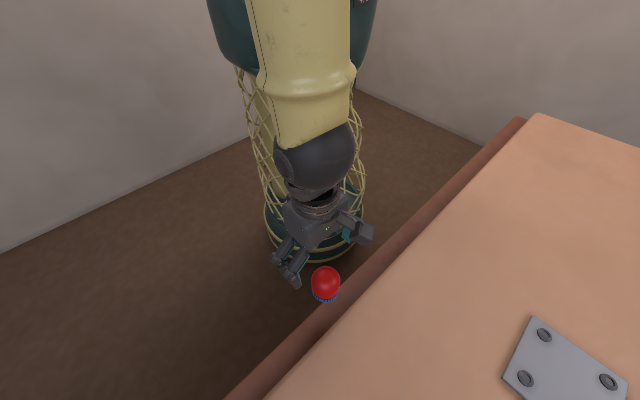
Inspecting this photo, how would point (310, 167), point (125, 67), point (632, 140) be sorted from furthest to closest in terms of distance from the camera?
point (632, 140) > point (125, 67) > point (310, 167)

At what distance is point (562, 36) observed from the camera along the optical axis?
138.5cm

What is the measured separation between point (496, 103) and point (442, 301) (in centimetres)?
188.9

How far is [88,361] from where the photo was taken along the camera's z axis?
41.55 inches

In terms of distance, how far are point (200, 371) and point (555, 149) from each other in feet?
5.038

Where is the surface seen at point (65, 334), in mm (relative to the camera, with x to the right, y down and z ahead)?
(-1152, 609, 1122)

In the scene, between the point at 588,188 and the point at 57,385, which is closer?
the point at 588,188

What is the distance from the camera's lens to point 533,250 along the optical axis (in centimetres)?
54.8

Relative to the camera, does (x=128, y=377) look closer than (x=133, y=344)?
Yes

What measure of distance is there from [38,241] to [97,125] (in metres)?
0.771

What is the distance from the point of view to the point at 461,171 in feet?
2.529

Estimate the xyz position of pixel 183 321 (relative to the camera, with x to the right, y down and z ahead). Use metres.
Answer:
(-0.638, 0.567, 1.158)

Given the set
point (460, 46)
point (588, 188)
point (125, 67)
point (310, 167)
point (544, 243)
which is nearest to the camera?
point (310, 167)

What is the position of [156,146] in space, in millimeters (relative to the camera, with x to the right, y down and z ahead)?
(-1076, -352, 1631)

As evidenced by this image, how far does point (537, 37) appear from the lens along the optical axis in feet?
4.787

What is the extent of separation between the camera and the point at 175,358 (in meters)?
1.063

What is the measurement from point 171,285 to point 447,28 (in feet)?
7.886

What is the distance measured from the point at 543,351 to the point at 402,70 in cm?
226.6

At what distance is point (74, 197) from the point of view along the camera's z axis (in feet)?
4.837

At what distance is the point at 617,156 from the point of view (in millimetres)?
756

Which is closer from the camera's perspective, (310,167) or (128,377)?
(310,167)

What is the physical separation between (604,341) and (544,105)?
5.666 ft

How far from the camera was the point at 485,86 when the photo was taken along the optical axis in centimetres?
177.9
